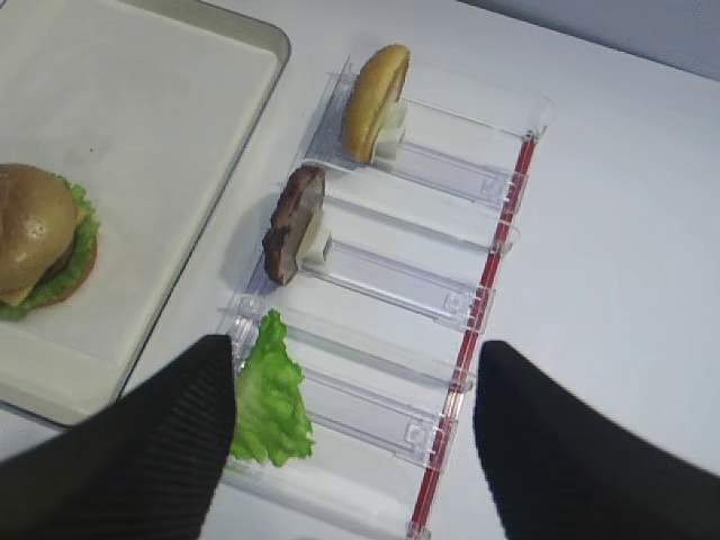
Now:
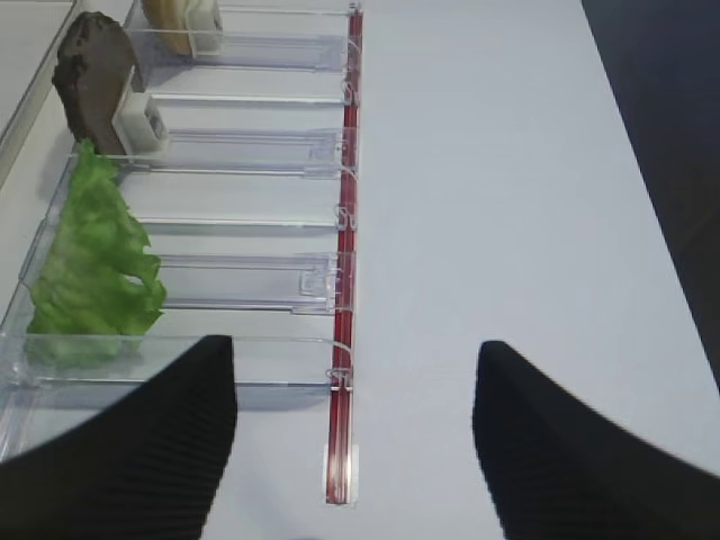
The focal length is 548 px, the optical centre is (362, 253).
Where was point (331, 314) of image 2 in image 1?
[423, 467]
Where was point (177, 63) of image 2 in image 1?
[354, 161]
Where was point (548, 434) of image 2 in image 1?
on the gripper
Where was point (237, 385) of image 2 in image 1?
[340, 505]
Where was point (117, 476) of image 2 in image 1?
on the gripper
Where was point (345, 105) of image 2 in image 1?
[490, 253]
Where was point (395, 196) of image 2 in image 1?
hidden
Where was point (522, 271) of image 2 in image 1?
hidden
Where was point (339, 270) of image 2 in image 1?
[440, 431]
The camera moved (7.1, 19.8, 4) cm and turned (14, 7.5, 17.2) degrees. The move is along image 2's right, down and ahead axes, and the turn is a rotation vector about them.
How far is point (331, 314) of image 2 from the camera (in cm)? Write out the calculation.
Same point in image 1: (423, 467)
Lens distortion: small
Corrected for the turn = (423, 467) rotated by (-14, -7.5, -17.2) degrees = (444, 613)
Parallax in y = 613 - 314 = 299 px
Pixels from centre = 613 - 253 = 360 px
Depth = (focal length * move down - pixels from centre * move ahead) / parallax = (548 * 19.8 - 360 * 4) / 299 = (10850.4 - 1440) / 299 = 9410.4 / 299 = 31.5 cm
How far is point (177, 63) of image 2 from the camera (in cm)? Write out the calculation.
Same point in image 1: (354, 161)
Lens distortion: small
Corrected for the turn = (354, 161) rotated by (-14, -7.5, -17.2) degrees = (276, 311)
Parallax in y = 311 - 63 = 248 px
Pixels from centre = 311 - 253 = 58 px
Depth = (focal length * move down - pixels from centre * move ahead) / parallax = (548 * 19.8 - 58 * 4) / 248 = (10850.4 - 232) / 248 = 10618.4 / 248 = 42.8 cm
